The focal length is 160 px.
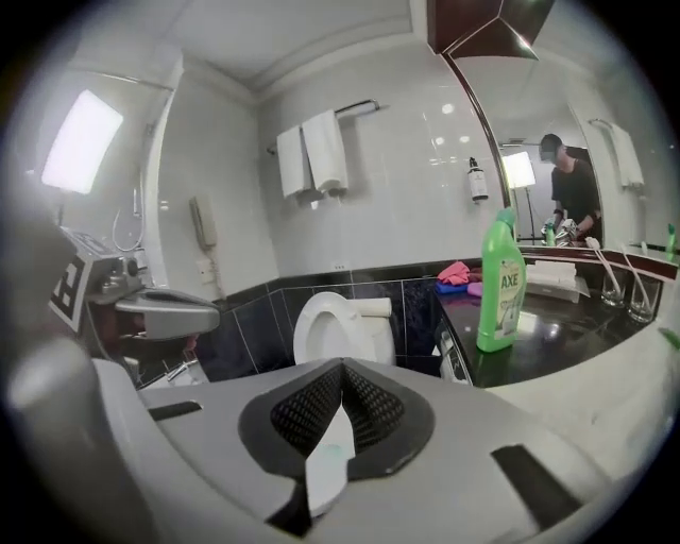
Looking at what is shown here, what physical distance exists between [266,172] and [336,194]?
0.490m

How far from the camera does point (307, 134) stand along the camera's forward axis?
1.908 feet

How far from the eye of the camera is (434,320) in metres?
0.645

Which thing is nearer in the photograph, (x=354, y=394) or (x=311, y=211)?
(x=354, y=394)

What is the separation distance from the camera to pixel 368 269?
0.711 metres

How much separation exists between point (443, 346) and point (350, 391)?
0.430 m

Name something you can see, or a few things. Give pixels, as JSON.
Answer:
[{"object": "green bottle", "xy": [499, 282]}]

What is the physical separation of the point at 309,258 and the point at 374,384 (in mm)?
773

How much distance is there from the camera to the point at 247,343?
26.30 inches

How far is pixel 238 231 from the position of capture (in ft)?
2.248

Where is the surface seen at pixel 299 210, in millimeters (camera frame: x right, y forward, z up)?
(-214, 774, 325)

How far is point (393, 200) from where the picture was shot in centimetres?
60.6

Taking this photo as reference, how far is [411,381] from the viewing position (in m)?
0.066

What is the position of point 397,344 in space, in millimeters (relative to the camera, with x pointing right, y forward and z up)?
(284, 735, -352)

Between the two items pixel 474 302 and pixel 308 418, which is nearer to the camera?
pixel 308 418

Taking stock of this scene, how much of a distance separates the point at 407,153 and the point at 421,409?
2.537 feet

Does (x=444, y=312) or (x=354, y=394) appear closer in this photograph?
(x=354, y=394)

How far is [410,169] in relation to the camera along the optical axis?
1.804ft
